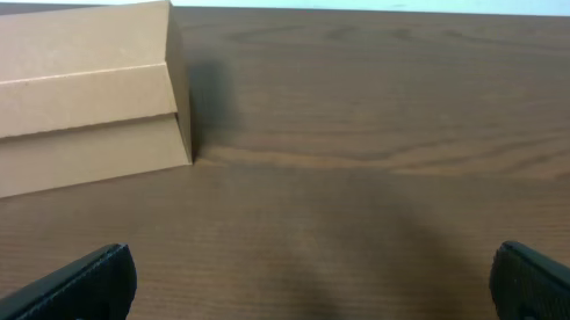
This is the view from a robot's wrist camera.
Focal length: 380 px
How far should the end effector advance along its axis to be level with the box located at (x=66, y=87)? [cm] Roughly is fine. Roughly 17cm.
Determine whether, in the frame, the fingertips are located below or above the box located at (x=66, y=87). Below.
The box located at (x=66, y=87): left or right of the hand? Left.
